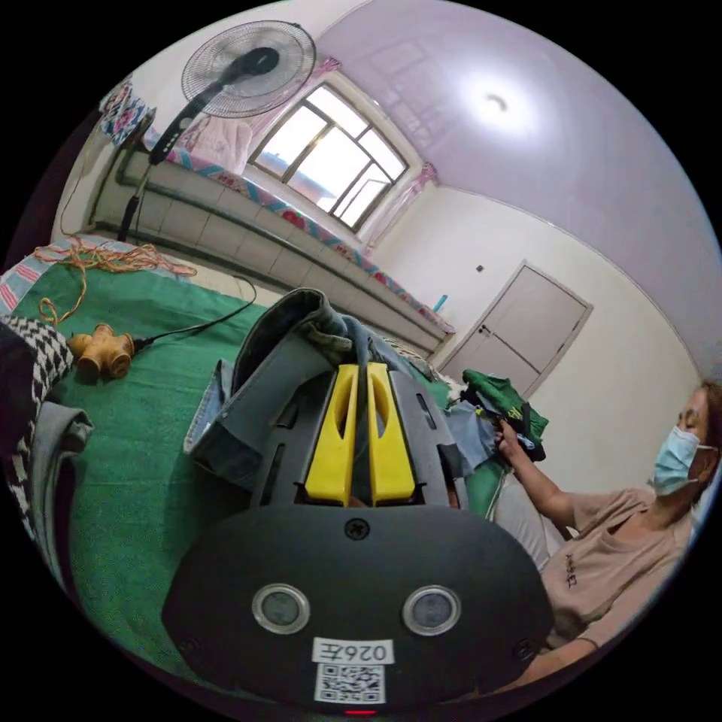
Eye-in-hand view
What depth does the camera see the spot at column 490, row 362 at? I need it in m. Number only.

2.82

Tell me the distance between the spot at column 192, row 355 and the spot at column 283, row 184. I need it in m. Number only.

3.58

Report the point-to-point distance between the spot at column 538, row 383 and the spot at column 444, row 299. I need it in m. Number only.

1.91

